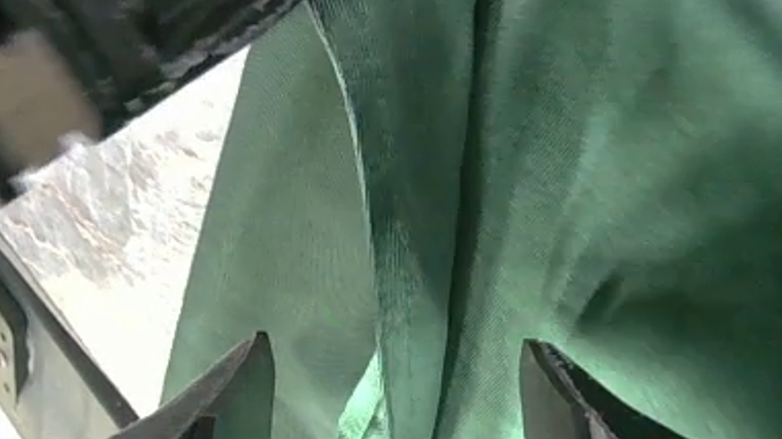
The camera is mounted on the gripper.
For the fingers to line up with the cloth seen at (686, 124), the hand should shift 4.7 centimeters to the right.
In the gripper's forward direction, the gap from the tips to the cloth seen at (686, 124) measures 1.8 centimeters.
